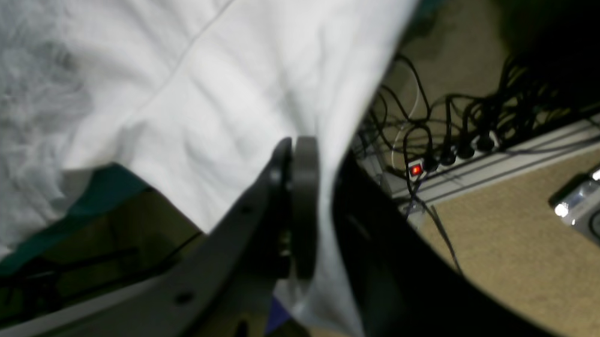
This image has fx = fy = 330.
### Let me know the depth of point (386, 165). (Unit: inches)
Depth: 33.6 inches.

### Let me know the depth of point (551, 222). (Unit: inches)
Depth: 27.0 inches.

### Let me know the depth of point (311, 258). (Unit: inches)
Depth: 3.9 inches.

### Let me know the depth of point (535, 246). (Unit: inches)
Depth: 27.7 inches.

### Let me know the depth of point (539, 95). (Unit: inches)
Depth: 25.9 inches.

